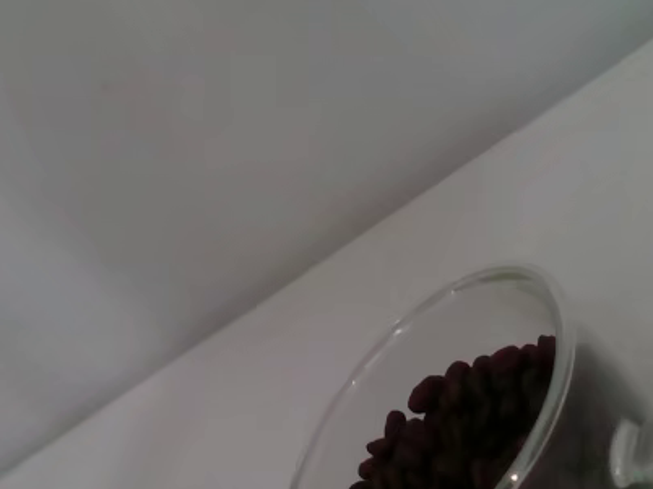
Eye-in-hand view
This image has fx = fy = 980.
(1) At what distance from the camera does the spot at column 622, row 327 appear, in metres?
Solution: Estimated at 0.330 metres.
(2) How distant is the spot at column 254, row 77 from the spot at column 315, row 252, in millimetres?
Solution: About 124 millimetres apart.
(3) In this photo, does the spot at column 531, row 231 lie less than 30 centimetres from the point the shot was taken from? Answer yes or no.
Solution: no
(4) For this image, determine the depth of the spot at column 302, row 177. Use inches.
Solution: Looks like 21.6 inches.
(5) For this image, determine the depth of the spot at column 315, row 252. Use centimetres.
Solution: 58.5 centimetres.
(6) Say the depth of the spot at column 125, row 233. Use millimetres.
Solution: It's 596 millimetres away.
